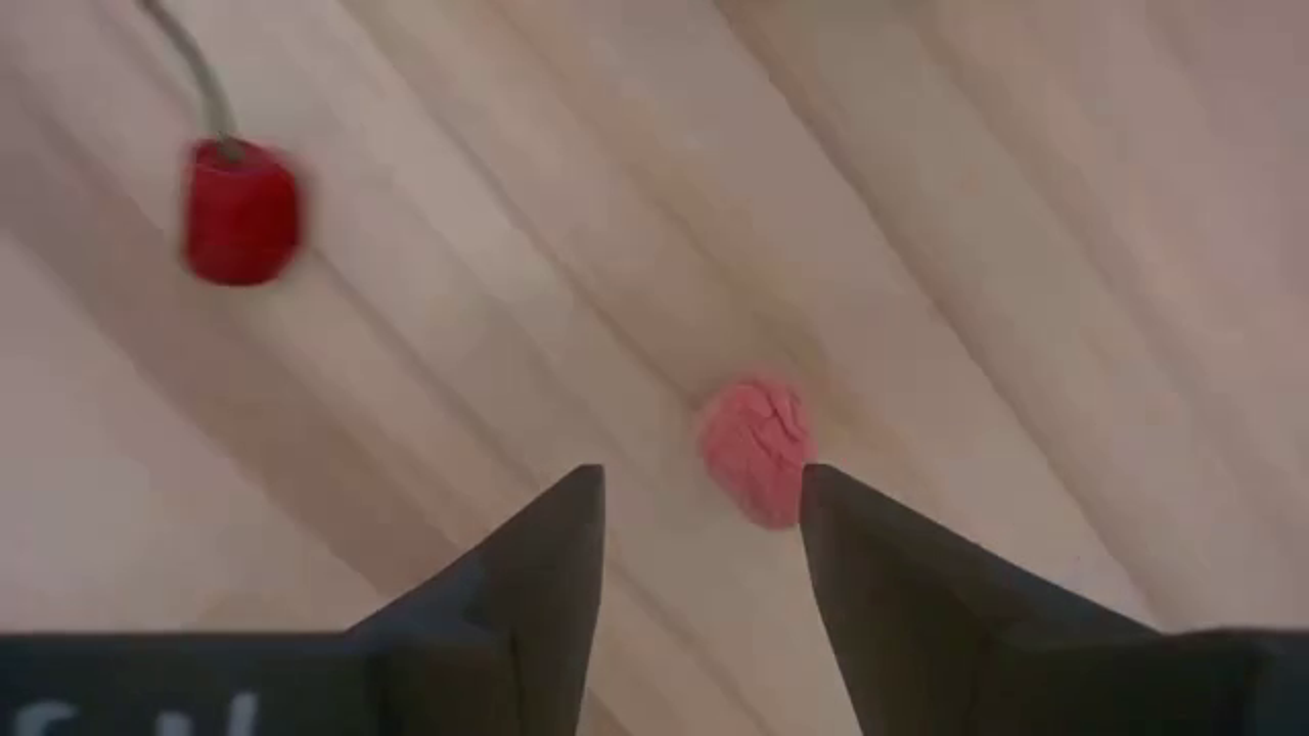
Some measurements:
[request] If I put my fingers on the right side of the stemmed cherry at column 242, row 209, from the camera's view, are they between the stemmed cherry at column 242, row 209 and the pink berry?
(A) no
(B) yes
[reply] B
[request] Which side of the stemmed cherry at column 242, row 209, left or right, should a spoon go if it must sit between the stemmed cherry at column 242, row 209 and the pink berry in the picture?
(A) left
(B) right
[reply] B
